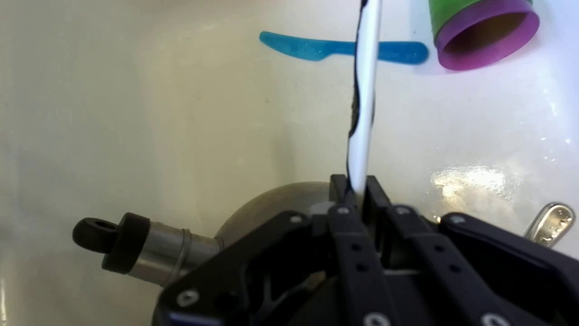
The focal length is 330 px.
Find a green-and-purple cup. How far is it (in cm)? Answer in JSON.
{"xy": [470, 20], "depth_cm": 26.0}
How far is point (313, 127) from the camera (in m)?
0.342
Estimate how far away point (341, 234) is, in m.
0.105
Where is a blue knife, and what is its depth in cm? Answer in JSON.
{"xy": [325, 47], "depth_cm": 35.1}
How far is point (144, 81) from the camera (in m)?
0.362
